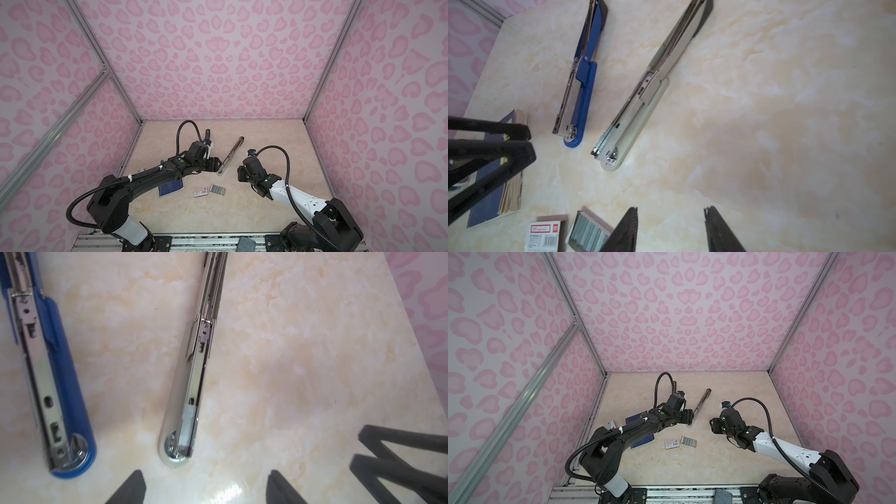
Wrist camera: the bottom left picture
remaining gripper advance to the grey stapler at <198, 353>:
13 centimetres
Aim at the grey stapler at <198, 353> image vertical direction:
up
